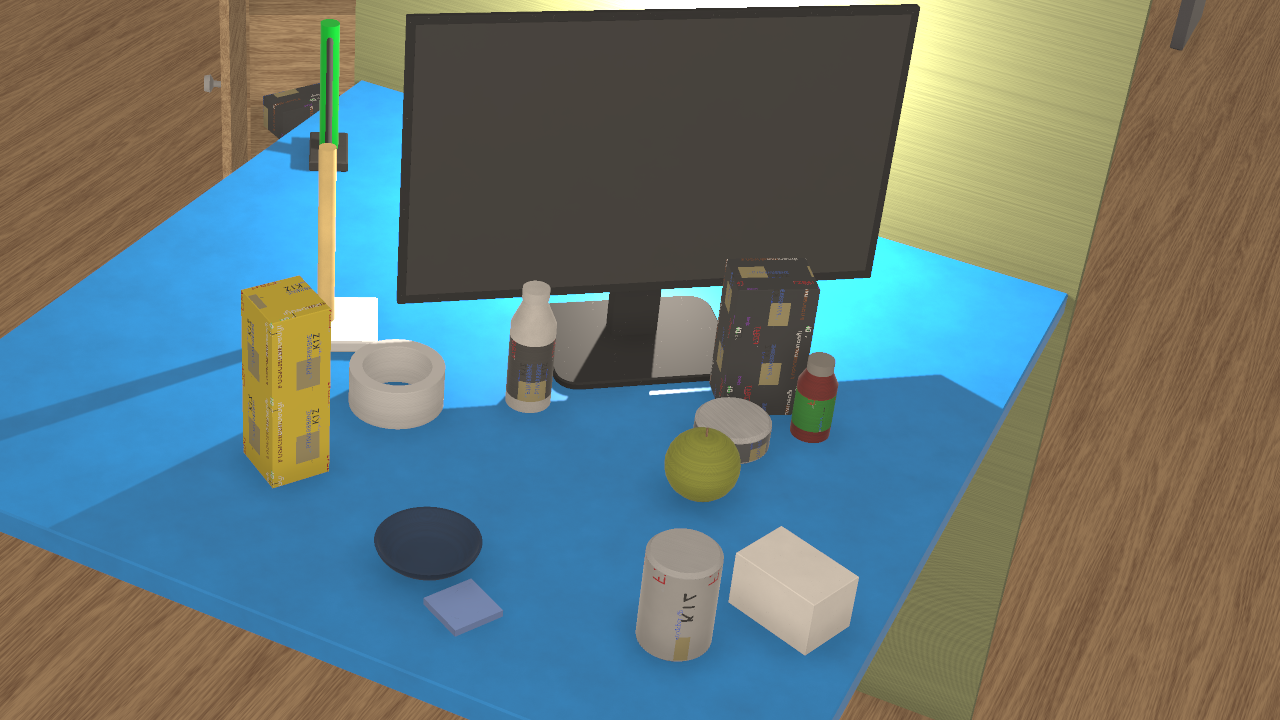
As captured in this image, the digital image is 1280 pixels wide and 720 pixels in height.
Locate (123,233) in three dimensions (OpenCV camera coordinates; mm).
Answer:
(-989, -242, 3951)

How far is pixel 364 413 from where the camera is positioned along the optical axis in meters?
2.237

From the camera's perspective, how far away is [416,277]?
228.7cm

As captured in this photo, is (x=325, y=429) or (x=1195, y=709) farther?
(x=1195, y=709)

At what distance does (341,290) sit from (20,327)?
37.0 cm

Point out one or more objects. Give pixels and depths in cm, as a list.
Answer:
- bottle (815, 399): 225.6 cm
- box (764, 331): 225.8 cm

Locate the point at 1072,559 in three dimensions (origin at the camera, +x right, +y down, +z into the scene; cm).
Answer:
(71.1, 32.8, 339.1)

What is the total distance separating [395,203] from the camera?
263.9 centimetres

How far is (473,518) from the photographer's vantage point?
83.55 inches

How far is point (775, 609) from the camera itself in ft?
6.567

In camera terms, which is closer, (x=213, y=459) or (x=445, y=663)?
(x=445, y=663)

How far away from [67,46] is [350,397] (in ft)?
8.588

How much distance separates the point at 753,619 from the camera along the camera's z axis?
79.95 inches

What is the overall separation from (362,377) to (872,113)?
0.640 metres

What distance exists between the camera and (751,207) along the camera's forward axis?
7.697ft

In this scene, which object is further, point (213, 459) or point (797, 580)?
point (213, 459)

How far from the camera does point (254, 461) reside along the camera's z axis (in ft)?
7.073

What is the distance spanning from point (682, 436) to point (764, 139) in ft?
1.201
